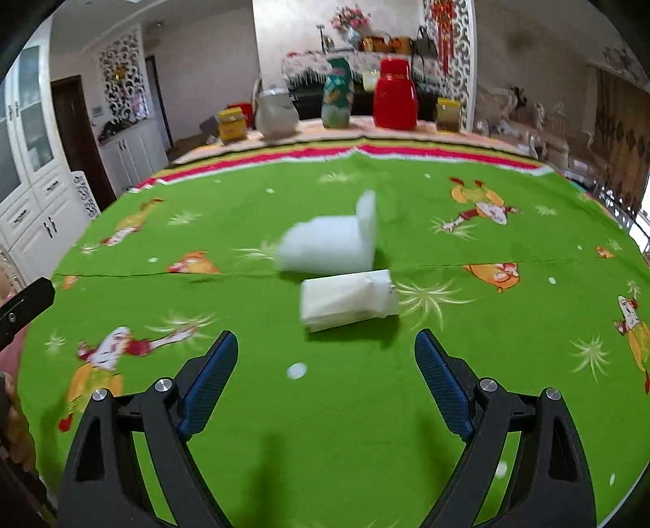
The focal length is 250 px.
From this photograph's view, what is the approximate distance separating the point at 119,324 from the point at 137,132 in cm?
325.4

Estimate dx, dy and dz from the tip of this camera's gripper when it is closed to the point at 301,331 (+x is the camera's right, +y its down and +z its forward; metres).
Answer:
(-0.020, 0.011, 0.055)

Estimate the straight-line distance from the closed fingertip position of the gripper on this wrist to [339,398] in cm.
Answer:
4.8

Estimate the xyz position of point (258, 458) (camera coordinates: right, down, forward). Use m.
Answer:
(-0.041, 0.115, 0.115)

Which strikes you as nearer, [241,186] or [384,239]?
[384,239]

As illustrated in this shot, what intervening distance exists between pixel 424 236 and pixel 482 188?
0.203 m

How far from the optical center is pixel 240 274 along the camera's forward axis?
0.235 meters

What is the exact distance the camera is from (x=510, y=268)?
0.694ft

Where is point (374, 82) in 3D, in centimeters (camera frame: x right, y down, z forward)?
(43.4, -171.2, 180.5)

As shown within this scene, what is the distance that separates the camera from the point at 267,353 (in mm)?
171

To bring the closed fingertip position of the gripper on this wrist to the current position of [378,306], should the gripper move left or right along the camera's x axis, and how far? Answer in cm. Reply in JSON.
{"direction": "right", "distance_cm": 3.4}

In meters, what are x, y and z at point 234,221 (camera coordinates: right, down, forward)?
(-0.122, -0.063, 0.310)

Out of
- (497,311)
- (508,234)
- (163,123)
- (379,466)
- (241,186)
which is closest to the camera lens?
(379,466)

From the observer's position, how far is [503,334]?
0.526ft

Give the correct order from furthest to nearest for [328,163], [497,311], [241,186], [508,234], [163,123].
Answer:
[163,123] > [328,163] > [241,186] > [508,234] > [497,311]

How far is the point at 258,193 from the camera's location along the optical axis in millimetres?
364

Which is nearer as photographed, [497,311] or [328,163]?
[497,311]

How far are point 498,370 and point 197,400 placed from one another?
18.6cm

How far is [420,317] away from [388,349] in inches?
1.52

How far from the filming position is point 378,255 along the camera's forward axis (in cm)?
23.9

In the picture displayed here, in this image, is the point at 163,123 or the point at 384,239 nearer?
the point at 384,239

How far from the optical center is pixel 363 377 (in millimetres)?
154

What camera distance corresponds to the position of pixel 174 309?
0.672ft

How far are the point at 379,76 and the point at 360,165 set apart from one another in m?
0.445

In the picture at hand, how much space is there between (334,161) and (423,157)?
0.182 metres

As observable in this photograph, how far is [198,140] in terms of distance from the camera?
3.240 metres

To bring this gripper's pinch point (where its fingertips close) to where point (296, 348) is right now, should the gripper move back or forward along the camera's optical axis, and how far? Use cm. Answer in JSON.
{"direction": "forward", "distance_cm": 4.5}
